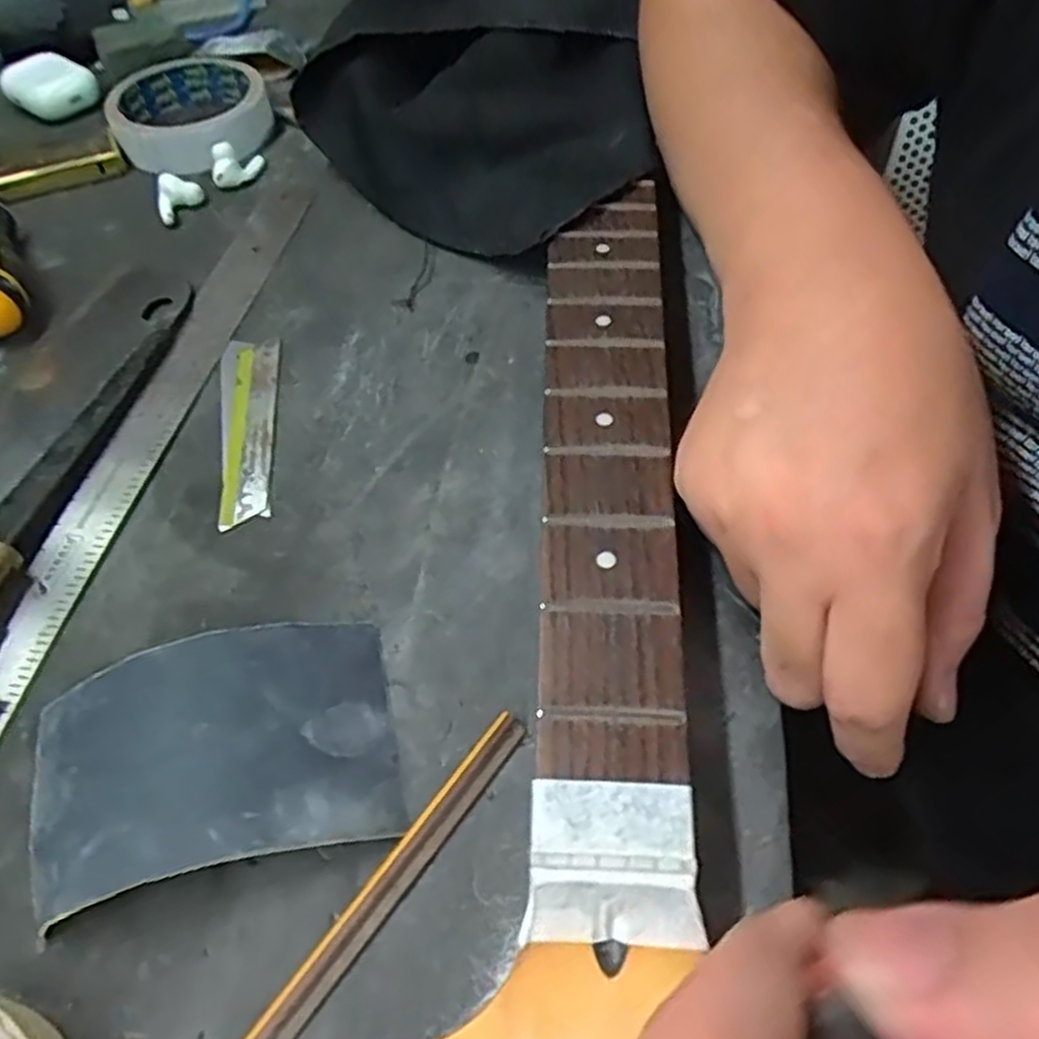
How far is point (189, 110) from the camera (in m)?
0.441
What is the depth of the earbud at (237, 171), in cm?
43.0
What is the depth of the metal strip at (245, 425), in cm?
32.3
